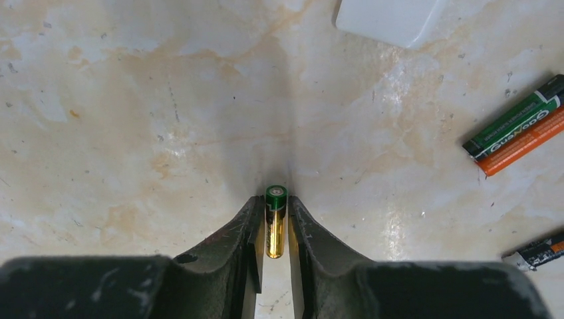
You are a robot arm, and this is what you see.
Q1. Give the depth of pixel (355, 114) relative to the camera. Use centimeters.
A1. Roughly 12.6 cm.

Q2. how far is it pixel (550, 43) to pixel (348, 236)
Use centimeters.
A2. Roughly 12.0 cm.

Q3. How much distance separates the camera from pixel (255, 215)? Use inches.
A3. Roughly 4.4 in.

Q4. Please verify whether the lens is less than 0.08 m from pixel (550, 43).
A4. Nope.

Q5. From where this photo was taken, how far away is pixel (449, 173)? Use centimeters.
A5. Roughly 13.8 cm.

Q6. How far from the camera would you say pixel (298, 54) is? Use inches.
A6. Roughly 4.5 in.

